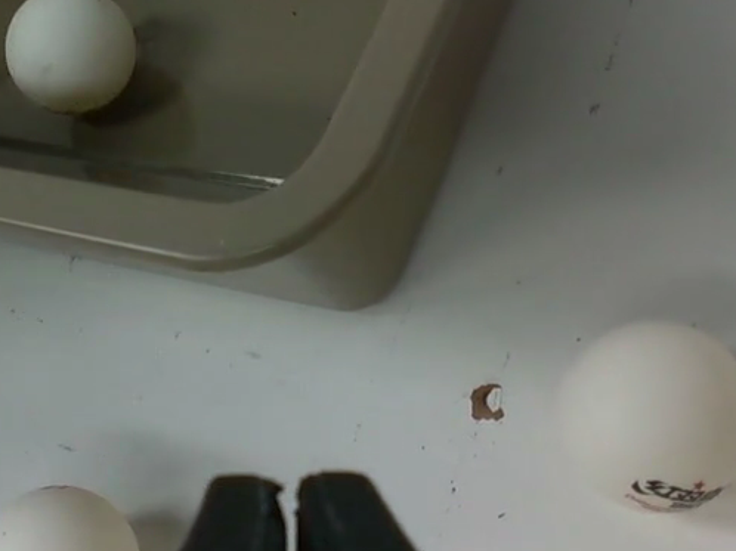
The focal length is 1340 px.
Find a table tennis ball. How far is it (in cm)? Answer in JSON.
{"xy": [658, 409], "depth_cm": 27.1}
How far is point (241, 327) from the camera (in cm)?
36.8
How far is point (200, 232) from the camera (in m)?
0.272
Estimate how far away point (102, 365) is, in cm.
38.1
